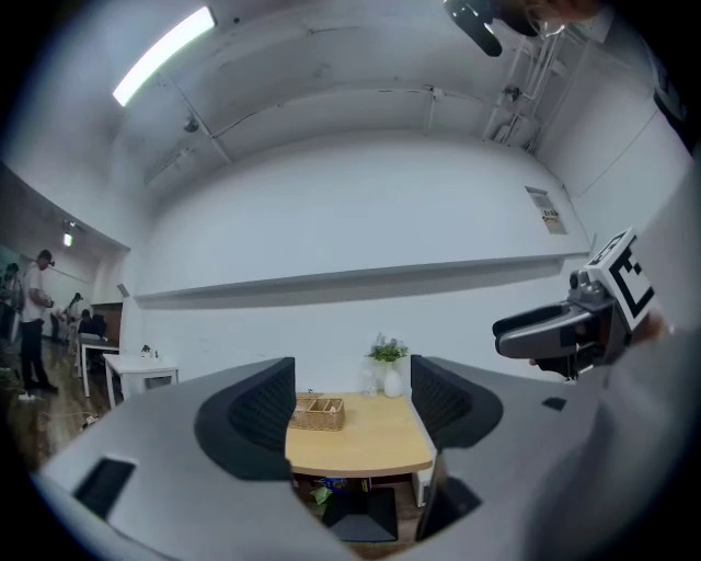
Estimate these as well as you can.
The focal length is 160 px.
- Of the surface at (x=420, y=323) and the surface at (x=319, y=401), which one is farther from the camera?
- The surface at (x=420, y=323).
- Give the depth of the surface at (x=284, y=298) relative to the camera. [m]
- 1.105 meters.
- Measure the straight-line distance from the surface at (x=228, y=298) to the surface at (x=284, y=298). [m]
- 0.528 meters.
